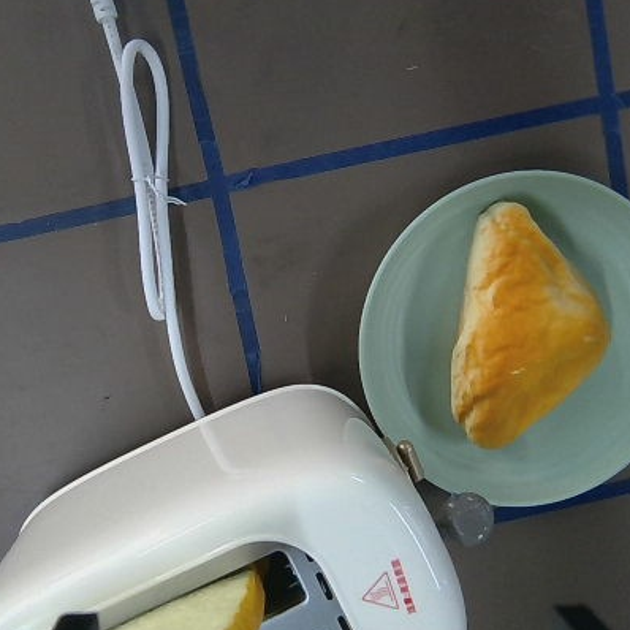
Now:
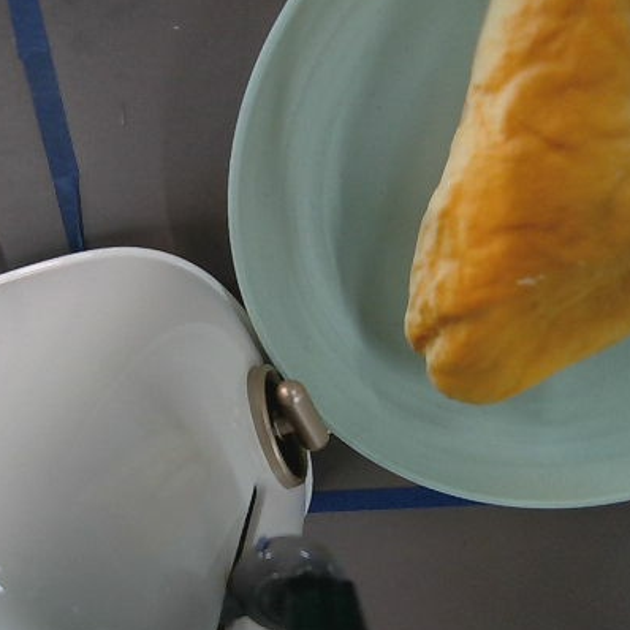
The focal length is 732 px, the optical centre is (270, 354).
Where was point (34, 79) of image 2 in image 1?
[237, 303]
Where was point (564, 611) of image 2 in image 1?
[560, 590]
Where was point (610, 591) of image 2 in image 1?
[583, 570]
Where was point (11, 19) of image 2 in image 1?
[227, 274]
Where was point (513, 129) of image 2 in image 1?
[497, 304]
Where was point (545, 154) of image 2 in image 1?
[513, 313]
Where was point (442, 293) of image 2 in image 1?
[473, 385]
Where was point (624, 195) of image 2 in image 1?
[551, 327]
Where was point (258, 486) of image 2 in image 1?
[408, 488]
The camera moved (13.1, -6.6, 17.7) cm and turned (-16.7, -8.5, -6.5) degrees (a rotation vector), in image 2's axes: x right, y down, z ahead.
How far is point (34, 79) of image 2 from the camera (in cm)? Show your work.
Same point in image 1: (237, 303)
Lens distortion: small
Without the rotation = (237, 303) rotated by (16.7, 8.5, 6.5) degrees = (367, 80)
Parallax in x = 367 - 34 = 333 px
Pixels from centre = 367 - 270 = 97 px
Depth = (focal length * move right - pixels from centre * move ahead) / parallax = (732 * 13.1 - 97 * 17.7) / 333 = (9589.2 - 1716.9) / 333 = 7872.3 / 333 = 23.6 cm
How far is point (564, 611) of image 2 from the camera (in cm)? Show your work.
Same point in image 1: (560, 590)
Lens distortion: small
Without the rotation = (560, 590) rotated by (16.7, 8.5, 6.5) degrees = (656, 415)
Parallax in y = 415 - 611 = -196 px
Pixels from centre = 415 - 354 = 61 px
Depth = (focal length * move down - pixels from centre * move ahead) / parallax = (732 * (-6.6) - 61 * 17.7) / (-196) = (-4831.2 - 1079.7) / (-196) = -5910.9 / (-196) = 30.2 cm
